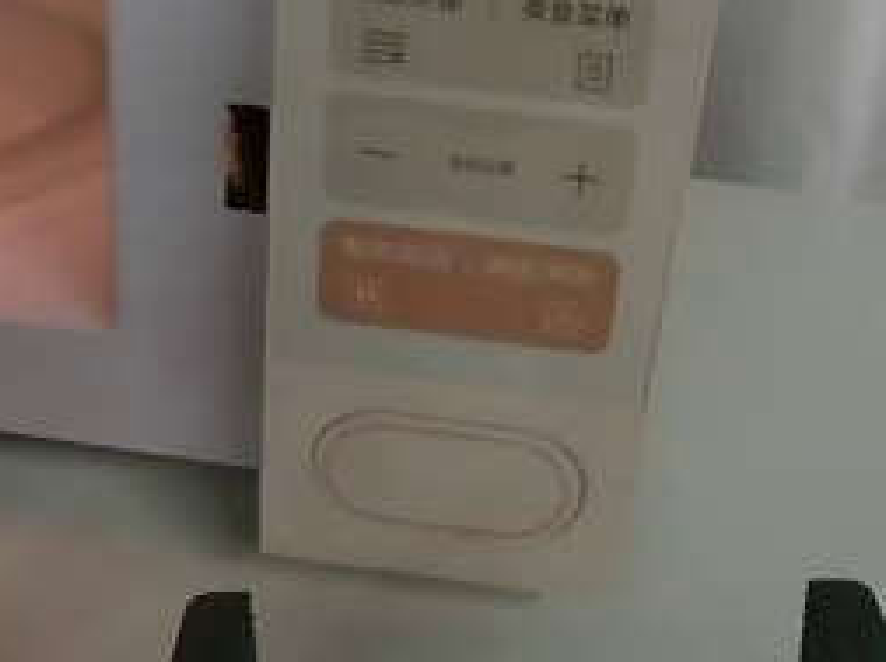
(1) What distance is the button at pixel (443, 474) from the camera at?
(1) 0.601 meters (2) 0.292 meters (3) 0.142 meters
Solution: (2)
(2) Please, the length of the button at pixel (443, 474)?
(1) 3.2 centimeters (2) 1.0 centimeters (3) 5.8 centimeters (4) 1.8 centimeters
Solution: (3)
